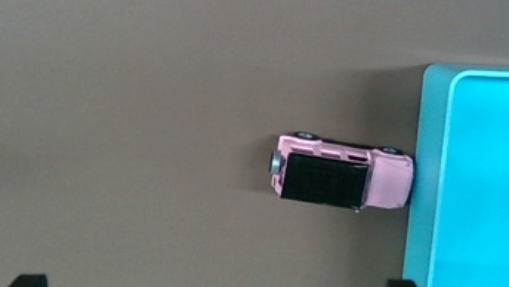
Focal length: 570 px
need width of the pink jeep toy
My estimate is 5.3 centimetres.
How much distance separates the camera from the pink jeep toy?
That's 49.3 centimetres.
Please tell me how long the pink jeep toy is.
I'd guess 12.9 centimetres.
